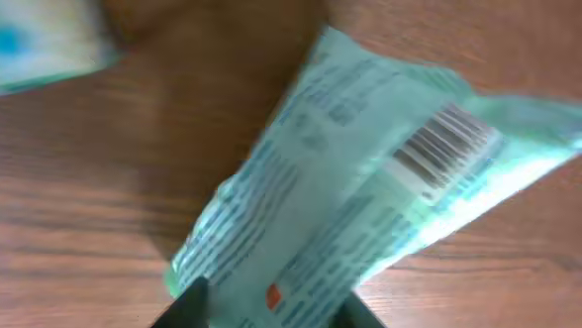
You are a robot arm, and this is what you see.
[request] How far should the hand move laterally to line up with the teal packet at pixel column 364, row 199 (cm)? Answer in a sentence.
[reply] The lateral shift required before the jaws line up with the teal packet at pixel column 364, row 199 is 2.4 centimetres to the right.
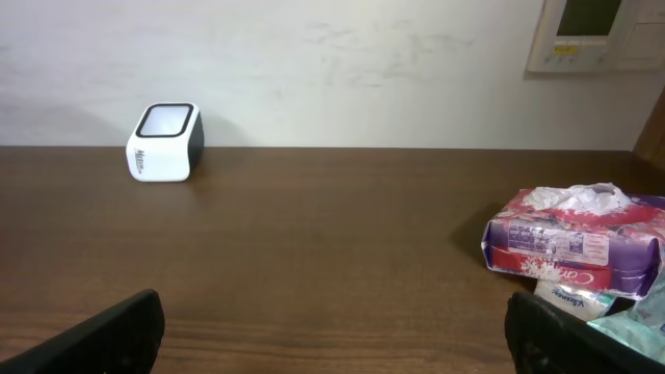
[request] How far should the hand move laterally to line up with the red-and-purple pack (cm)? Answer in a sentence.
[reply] The lateral shift required before the jaws line up with the red-and-purple pack is 20.4 centimetres to the right.
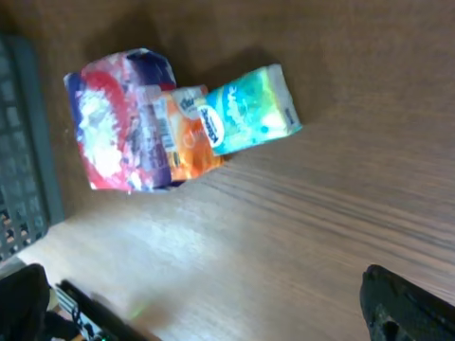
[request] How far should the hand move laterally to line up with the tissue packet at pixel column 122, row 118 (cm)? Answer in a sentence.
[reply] The lateral shift required before the jaws line up with the tissue packet at pixel column 122, row 118 is 7.3 centimetres to the left.
